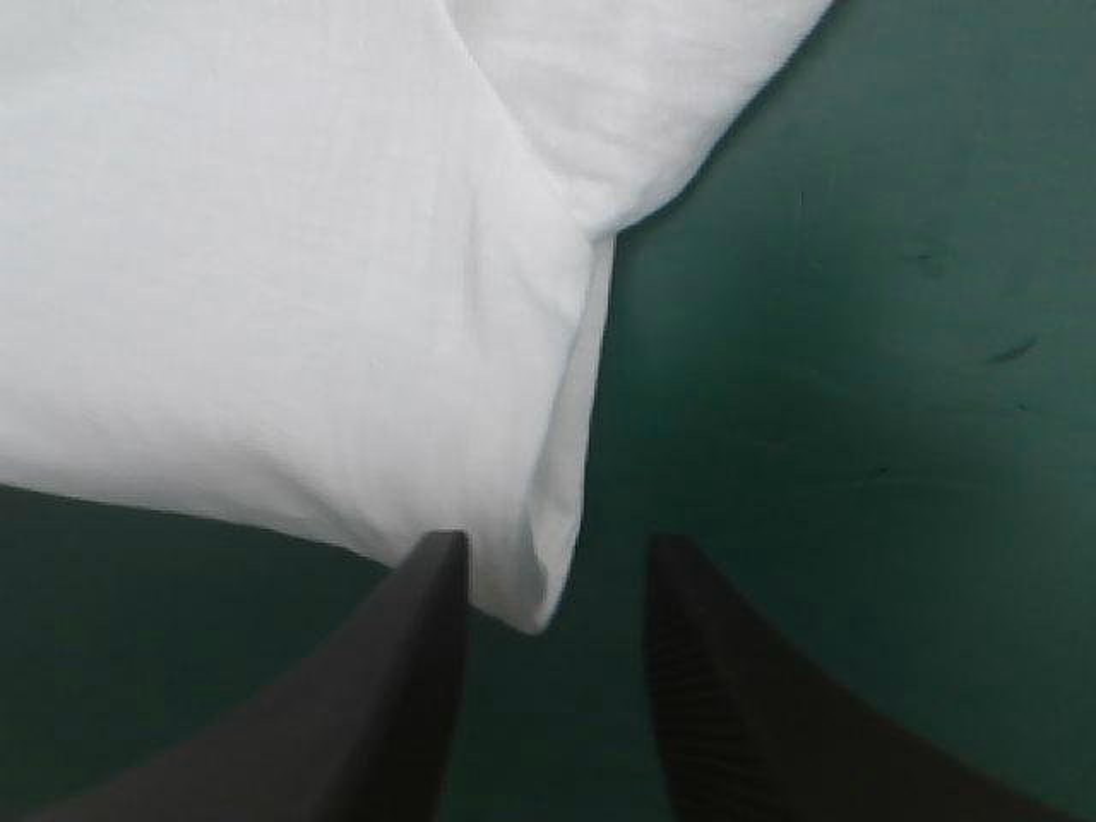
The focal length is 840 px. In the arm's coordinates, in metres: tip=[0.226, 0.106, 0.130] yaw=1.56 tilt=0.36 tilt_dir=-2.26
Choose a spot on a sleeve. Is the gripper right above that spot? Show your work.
Sleeve: pixel (622, 89)
Where the gripper would land: (626, 495)
Offset right in the picture: about -0.001 m
Offset up in the picture: about 0.078 m
Picture right, in the arm's axes = (cos(yaw), sin(yaw)) = (cos(1.56), sin(1.56)) = (0.011, 1.000)
Picture up, in the arm's axes = (-sin(yaw), cos(yaw)) = (-1.000, 0.011)
Move = offset right * picture right + offset up * picture up = -0.001 * (0.011, 1.000) + 0.078 * (-1.000, 0.011) = (-0.078, 0.000) m
Target = tip + move = (0.226, 0.106) + (-0.078, 0.000) = (0.148, 0.106) m
Distance to move = sqrt((-0.078)^2 + 0.000^2) = 0.078 m
Lined up (within 0.02 m)? 0.078 >= 0.02, so no
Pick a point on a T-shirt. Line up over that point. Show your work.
T-shirt: pixel (310, 230)
Where the gripper would land: (626, 495)
Offset right in the picture: about -0.068 m
Offset up in the picture: about 0.053 m
Picture right, in the arm's axes = (cos(yaw), sin(yaw)) = (cos(1.56), sin(1.56)) = (0.011, 1.000)
Picture up, in the arm's axes = (-sin(yaw), cos(yaw)) = (-1.000, 0.011)
Move = offset right * picture right + offset up * picture up = -0.068 * (0.011, 1.000) + 0.053 * (-1.000, 0.011) = (-0.054, -0.067) m
Target = tip + move = (0.226, 0.106) + (-0.054, -0.067) = (0.172, 0.039) m
Distance to move = sqrt((-0.054)^2 + (-0.067)^2) = 0.086 m
Already lined up (within 0.02 m)? 0.086 >= 0.02, so no
